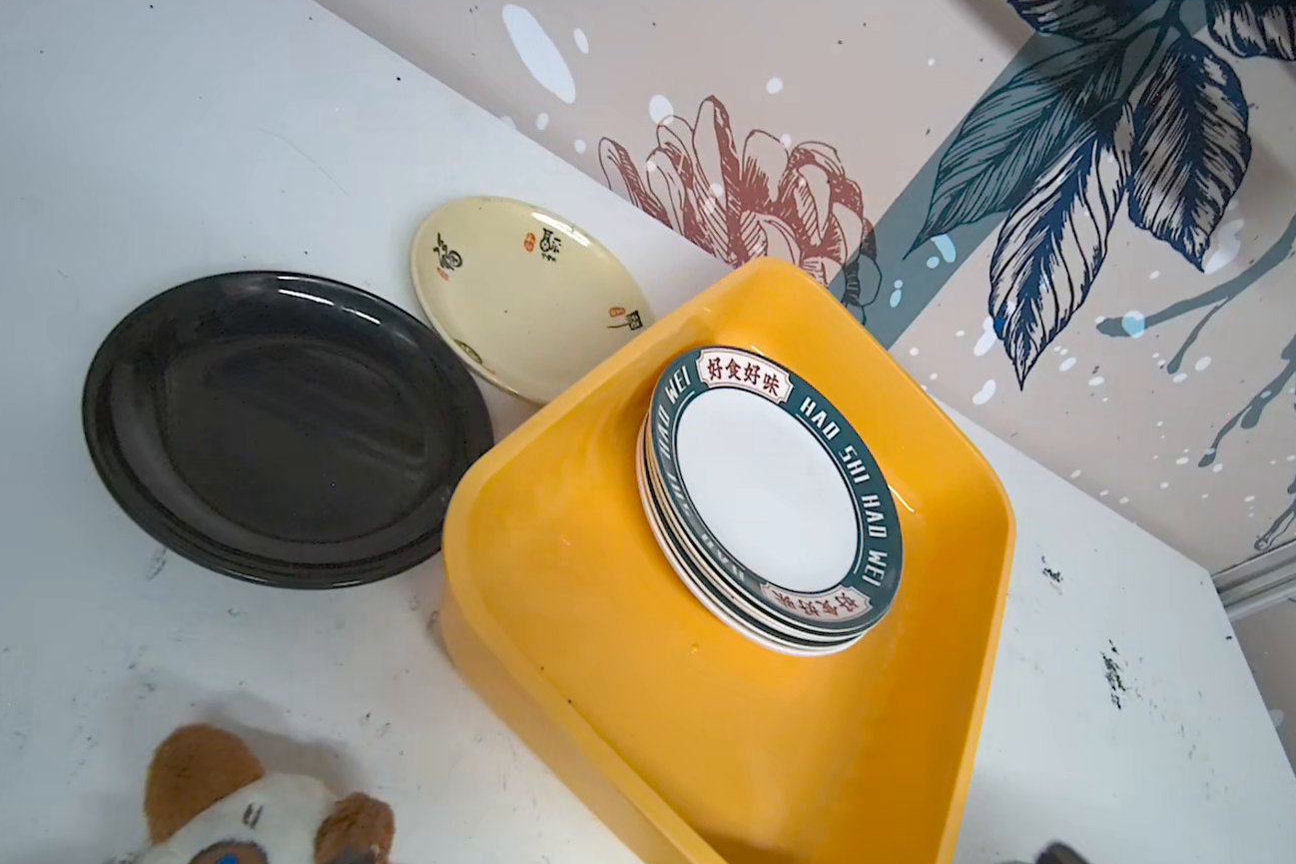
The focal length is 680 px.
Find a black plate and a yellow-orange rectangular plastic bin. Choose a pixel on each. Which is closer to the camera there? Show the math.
Black plate: pixel (288, 419), depth ≈ 29.9 cm
Yellow-orange rectangular plastic bin: pixel (780, 776), depth ≈ 34.2 cm
Comparison: 29.9 < 34.2
Closer to the camera: black plate
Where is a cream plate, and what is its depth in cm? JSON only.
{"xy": [534, 302], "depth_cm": 41.6}
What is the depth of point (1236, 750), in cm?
63.3
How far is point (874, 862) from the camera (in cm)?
30.8
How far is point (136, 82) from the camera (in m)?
0.344
